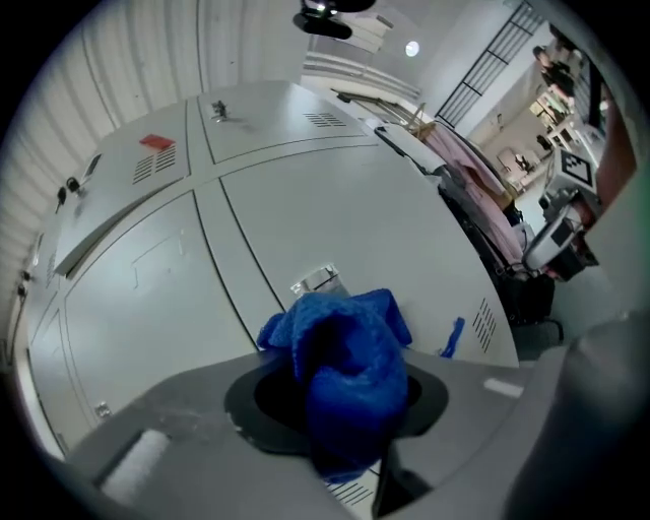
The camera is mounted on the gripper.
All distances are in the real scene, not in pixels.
| line length pixel 193,325 to pixel 411,282 | 19.4 centimetres |
| pixel 420,330 to pixel 233,202 dist | 21.9 centimetres |
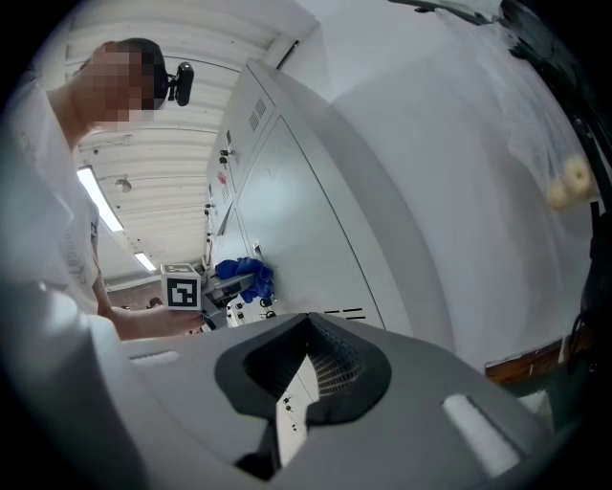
| line length pixel 292,227 to pixel 242,263 | 14.8 centimetres |
| pixel 285,190 to pixel 231,257 dist | 40.6 centimetres |
